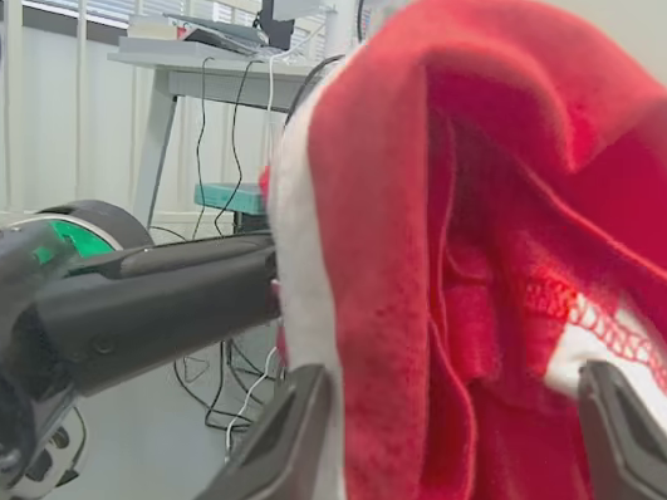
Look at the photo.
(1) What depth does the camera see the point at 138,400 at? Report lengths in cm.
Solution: 141.4 cm
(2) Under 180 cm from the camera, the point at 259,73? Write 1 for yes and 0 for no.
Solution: 1
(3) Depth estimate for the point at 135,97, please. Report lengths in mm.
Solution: 2496 mm
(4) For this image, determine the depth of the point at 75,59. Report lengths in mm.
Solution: 2597 mm
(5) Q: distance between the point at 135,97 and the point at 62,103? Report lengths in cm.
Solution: 29.8 cm
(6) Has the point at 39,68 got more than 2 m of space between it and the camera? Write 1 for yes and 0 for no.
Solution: 1
